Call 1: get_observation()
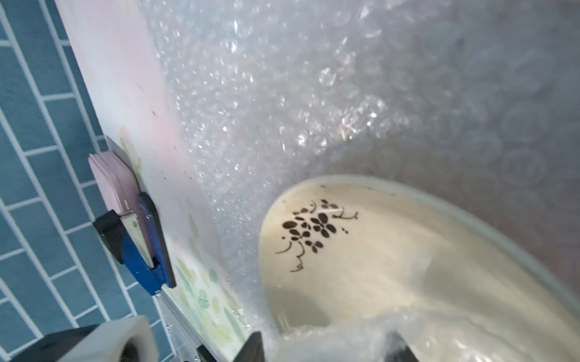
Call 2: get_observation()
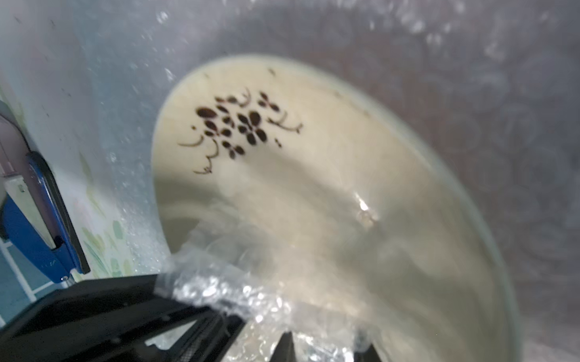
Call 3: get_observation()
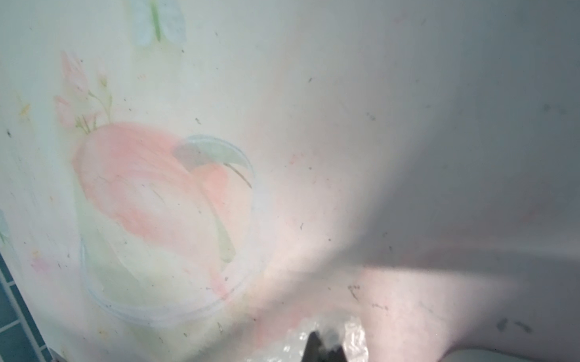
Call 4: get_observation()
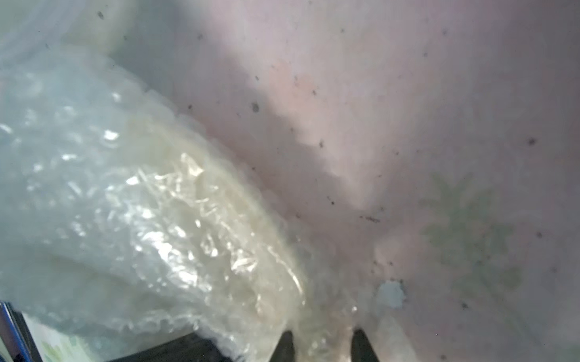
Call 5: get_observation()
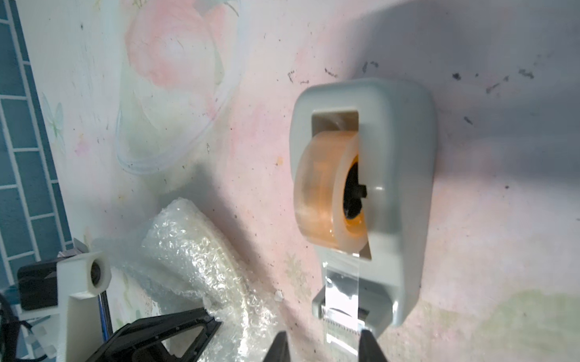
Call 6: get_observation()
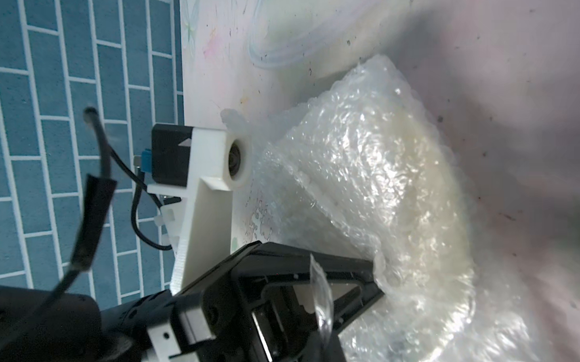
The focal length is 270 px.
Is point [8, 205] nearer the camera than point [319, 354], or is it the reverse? point [319, 354]
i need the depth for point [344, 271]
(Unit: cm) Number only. 13.0
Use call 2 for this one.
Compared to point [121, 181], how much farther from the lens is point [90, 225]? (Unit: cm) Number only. 8.9
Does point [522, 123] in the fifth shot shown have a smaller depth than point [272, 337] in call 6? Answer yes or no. Yes
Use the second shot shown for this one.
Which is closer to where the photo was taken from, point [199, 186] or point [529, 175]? point [529, 175]
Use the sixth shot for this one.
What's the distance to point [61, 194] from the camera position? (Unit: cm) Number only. 51.7
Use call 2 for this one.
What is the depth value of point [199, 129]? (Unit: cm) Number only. 10.8
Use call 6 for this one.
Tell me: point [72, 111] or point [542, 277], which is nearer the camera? point [542, 277]
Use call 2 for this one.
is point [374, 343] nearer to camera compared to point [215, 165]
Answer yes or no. Yes
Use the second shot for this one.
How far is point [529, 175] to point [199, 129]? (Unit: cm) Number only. 10.6
